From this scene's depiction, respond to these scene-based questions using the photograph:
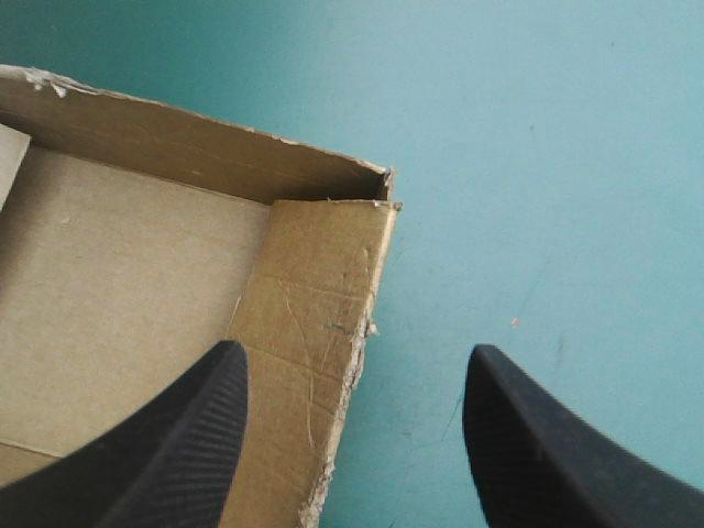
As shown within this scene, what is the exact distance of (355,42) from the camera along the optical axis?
0.373m

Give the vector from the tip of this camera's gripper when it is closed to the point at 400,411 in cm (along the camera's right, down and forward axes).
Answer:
(2.9, 7.4, 21.2)

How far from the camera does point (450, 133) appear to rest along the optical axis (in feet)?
1.203

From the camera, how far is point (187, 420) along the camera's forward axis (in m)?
0.085

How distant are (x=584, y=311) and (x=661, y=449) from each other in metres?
0.094

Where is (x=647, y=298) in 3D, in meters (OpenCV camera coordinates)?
(0.193, 0.039, 0.357)

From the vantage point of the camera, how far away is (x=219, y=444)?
0.101 meters

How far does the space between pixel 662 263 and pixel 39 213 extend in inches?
15.22

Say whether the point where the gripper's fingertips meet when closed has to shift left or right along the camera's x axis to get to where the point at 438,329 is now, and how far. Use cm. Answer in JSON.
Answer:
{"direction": "right", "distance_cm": 5.4}

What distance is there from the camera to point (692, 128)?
0.379m

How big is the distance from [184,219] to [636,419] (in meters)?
0.303

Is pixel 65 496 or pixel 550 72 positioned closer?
pixel 65 496

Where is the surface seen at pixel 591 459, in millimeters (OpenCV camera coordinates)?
(34, 31, 77)

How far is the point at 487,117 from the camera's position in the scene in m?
0.370

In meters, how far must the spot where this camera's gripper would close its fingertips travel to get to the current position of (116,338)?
0.226

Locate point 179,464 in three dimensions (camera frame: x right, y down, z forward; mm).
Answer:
(-25, 33, 80)

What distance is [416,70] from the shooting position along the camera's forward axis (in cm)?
37.2

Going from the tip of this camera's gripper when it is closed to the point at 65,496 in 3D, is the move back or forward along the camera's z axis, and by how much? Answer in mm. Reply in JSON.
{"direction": "back", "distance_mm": 59}

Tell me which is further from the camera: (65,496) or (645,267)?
(645,267)

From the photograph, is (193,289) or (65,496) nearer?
(65,496)

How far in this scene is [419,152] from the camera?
36.3cm

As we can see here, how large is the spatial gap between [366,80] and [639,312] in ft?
0.770

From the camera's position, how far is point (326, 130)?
360 mm

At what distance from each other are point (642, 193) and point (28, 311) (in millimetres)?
387

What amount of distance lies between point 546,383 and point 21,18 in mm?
412
